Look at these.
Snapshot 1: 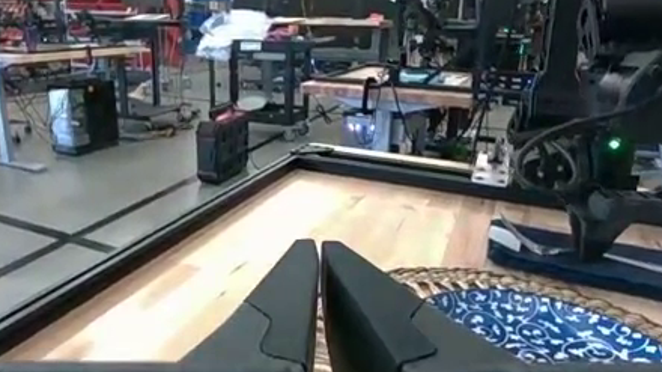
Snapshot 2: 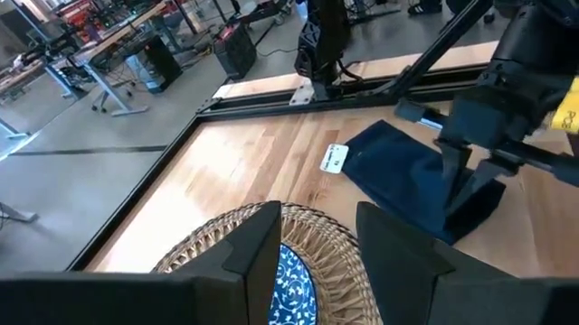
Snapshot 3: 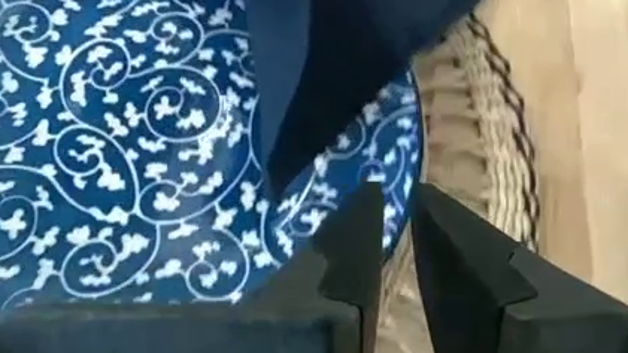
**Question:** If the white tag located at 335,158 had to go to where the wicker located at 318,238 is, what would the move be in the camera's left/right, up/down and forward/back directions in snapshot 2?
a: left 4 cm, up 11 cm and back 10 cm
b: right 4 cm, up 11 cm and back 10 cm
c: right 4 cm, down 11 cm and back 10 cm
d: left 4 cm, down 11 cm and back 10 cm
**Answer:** d

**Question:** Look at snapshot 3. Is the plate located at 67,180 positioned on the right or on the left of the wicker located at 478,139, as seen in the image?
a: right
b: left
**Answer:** b

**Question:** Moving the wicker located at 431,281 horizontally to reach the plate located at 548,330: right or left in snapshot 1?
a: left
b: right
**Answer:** b

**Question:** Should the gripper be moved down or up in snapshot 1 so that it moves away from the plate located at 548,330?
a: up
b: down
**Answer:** a

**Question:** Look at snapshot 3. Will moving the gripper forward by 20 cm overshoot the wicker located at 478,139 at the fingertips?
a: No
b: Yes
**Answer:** b

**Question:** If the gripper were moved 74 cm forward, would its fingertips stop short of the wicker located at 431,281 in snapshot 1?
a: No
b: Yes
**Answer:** a

